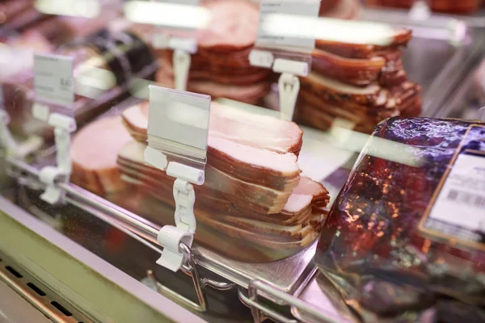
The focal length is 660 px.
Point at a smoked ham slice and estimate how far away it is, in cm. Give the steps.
Pixel: (228, 211)
Edges: (120, 167), (315, 230)
Size in the image = sqrt((315 - 120)**2 + (230 - 167)**2) = 205 px
Real size ~ 23.0 cm
Distance from the camera = focal length * real size / size in the image = 660 * 23.0 / 205 = 74.0 cm
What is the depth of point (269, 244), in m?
0.725
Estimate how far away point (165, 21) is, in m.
1.026
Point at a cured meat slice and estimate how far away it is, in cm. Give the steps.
Pixel: (239, 223)
Edges: (123, 178), (312, 241)
Size in the image = sqrt((312 - 123)**2 + (241 - 178)**2) = 199 px
Real size ~ 22.0 cm
Distance from the camera = focal length * real size / size in the image = 660 * 22.0 / 199 = 73.0 cm
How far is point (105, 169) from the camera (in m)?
0.870
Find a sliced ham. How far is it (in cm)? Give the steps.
Pixel: (232, 127)
Edges: (122, 115), (301, 136)
Size in the image = sqrt((301 - 122)**2 + (136 - 115)**2) = 180 px
Real size ~ 21.0 cm
Distance from the camera = focal length * real size / size in the image = 660 * 21.0 / 180 = 77.0 cm
